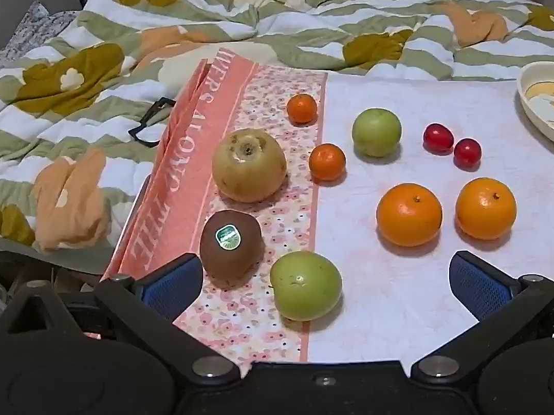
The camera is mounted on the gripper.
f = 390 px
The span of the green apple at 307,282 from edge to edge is 2 inches.
